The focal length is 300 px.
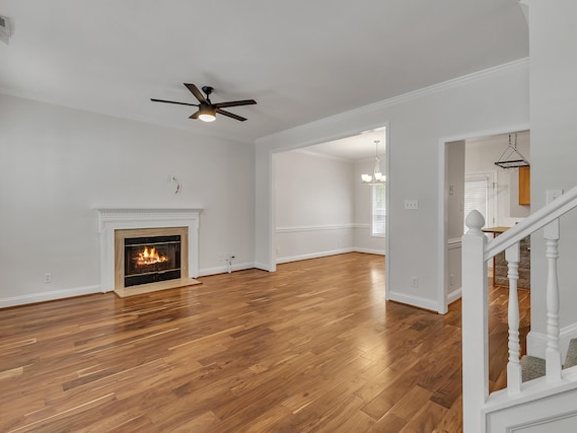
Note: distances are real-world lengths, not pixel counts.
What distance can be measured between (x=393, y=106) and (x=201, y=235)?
3875mm

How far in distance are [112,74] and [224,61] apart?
135cm

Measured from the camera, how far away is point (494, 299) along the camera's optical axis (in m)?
4.28

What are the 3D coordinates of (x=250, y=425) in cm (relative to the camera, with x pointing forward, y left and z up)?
(175, 22, -123)

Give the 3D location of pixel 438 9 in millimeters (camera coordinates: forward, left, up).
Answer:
(2310, -1144, 1583)

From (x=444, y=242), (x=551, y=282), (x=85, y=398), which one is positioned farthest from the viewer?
(x=444, y=242)

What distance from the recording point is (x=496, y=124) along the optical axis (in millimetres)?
3216

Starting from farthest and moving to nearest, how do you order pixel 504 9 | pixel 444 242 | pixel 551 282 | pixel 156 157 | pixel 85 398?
pixel 156 157 > pixel 444 242 > pixel 504 9 > pixel 85 398 > pixel 551 282

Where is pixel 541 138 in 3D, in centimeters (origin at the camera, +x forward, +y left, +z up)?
(220, -182, 56)

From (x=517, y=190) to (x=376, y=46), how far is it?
192 inches

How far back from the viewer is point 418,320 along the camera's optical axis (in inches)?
135

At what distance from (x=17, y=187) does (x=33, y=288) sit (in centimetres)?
136

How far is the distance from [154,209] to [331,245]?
4.89 metres

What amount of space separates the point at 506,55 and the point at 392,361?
122 inches

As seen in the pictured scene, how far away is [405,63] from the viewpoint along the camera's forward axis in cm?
311

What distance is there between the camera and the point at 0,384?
211cm

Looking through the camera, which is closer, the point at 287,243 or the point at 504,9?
the point at 504,9

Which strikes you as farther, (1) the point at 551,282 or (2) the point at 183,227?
(2) the point at 183,227

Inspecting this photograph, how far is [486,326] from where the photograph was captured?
147 centimetres

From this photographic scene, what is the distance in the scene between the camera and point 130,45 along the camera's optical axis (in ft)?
8.85

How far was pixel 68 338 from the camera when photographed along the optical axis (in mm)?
2883

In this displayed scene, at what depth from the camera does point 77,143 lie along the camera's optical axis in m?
4.21

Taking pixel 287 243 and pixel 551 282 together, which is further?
pixel 287 243
